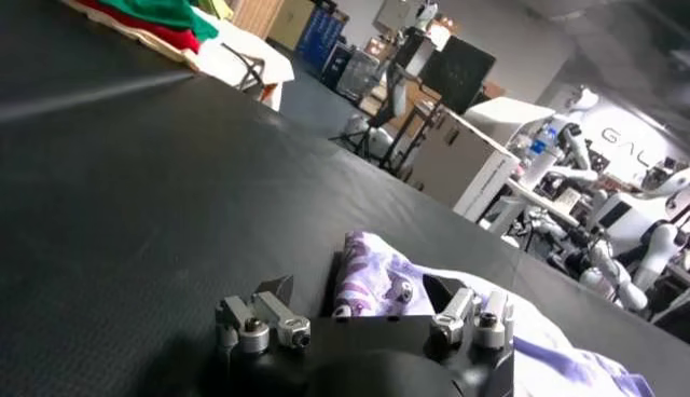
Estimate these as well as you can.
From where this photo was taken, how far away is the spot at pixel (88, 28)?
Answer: It's 41.3 centimeters away.
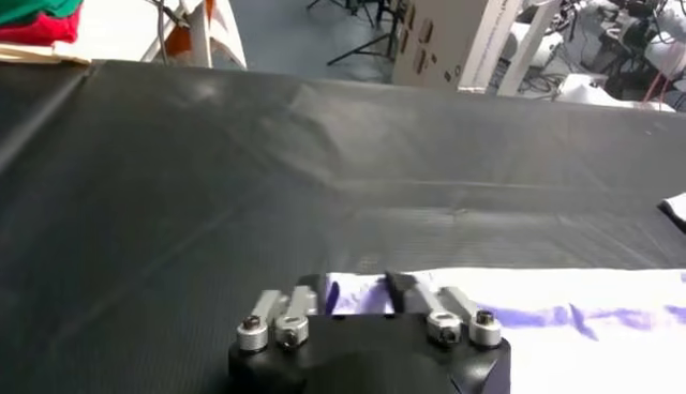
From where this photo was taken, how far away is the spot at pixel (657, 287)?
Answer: It's 25.5 centimeters away.
